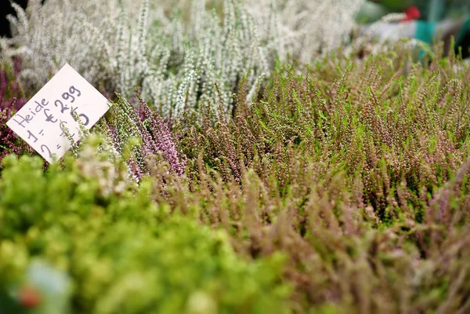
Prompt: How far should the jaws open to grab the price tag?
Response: 0.10 metres

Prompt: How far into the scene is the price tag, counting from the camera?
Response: 0.68 metres

